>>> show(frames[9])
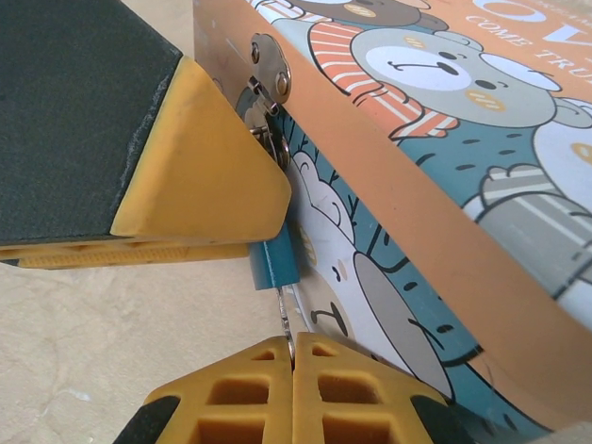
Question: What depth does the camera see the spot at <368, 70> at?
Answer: Around 7.0cm.

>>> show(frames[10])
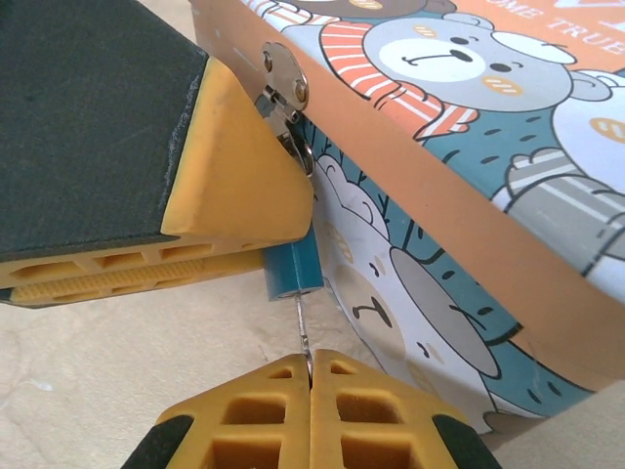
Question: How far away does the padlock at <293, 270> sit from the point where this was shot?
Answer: Around 9.2cm.

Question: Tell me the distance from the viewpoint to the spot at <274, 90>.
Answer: Around 9.8cm.

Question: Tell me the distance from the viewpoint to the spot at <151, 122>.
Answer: Around 6.2cm.

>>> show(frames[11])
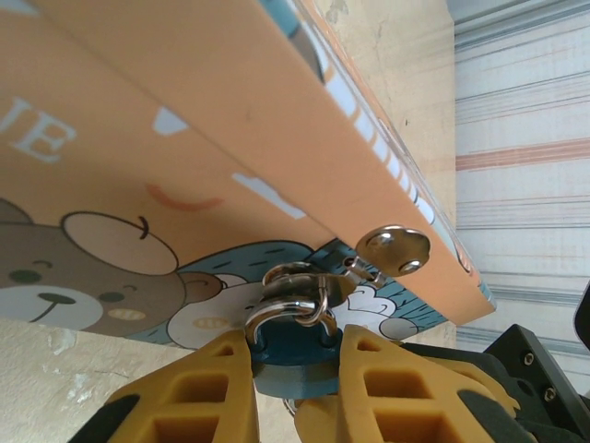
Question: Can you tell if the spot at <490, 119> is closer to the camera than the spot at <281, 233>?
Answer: No.

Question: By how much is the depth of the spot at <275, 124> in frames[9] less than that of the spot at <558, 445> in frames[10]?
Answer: 2.6cm.

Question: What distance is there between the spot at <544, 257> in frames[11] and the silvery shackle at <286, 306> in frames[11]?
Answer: Around 62.3cm.

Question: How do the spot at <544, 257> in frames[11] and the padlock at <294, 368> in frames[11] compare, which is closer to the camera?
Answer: The padlock at <294, 368> in frames[11].

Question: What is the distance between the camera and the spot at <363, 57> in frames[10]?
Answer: Around 7.9cm.

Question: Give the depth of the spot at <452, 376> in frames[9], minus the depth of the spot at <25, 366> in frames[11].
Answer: -5.6cm.

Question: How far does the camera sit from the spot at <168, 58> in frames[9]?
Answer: Around 6.8cm.

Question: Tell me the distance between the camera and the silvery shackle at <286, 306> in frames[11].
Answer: Around 7.5cm.

